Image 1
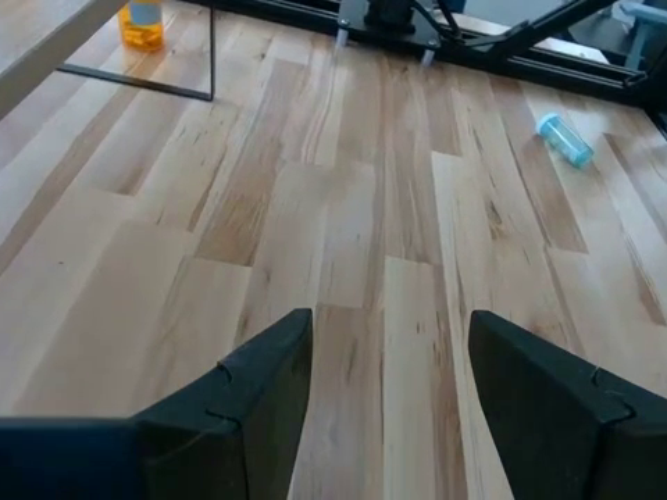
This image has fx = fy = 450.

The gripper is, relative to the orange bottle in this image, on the right.
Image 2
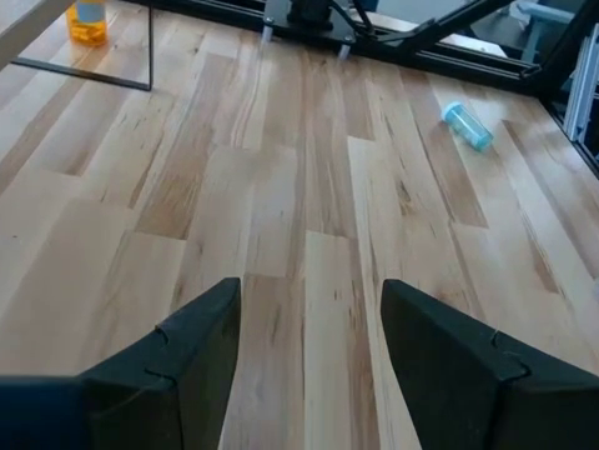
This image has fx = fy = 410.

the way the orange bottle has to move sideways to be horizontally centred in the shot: right.
